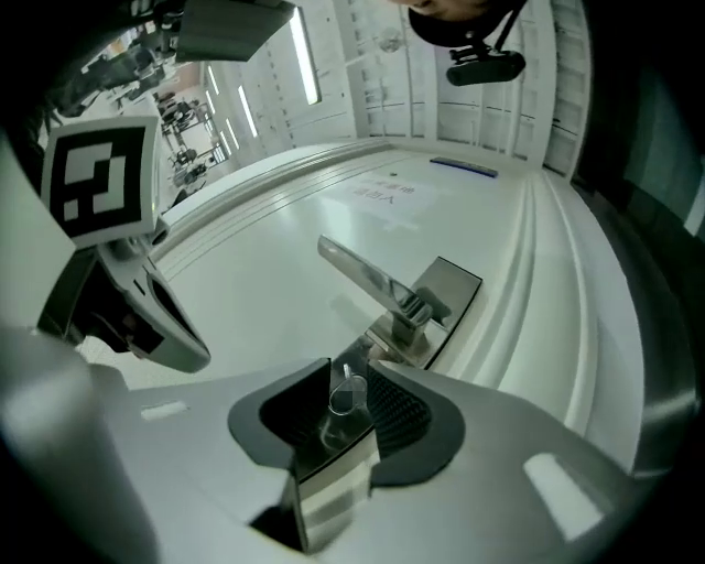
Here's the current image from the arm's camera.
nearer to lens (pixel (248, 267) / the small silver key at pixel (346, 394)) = small silver key at pixel (346, 394)
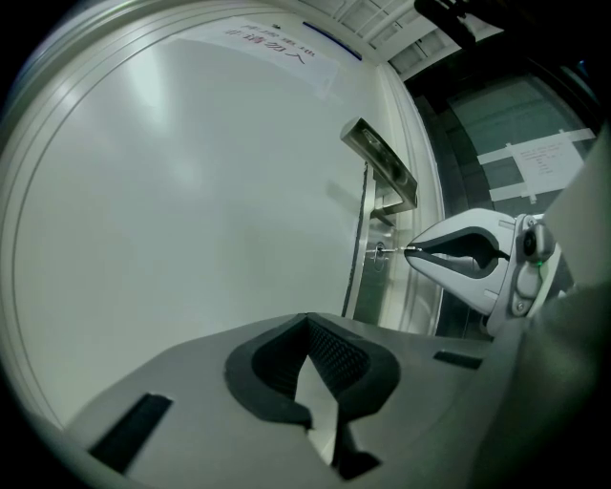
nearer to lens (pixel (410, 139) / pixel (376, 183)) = pixel (376, 183)
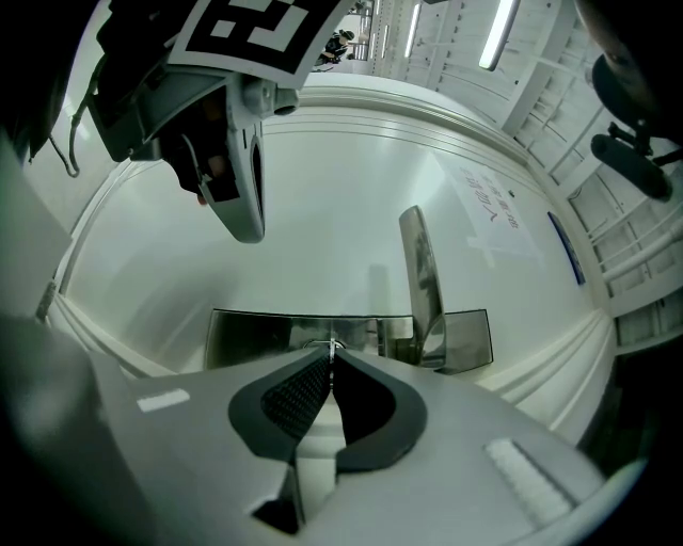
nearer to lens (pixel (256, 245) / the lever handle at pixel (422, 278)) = lever handle at pixel (422, 278)
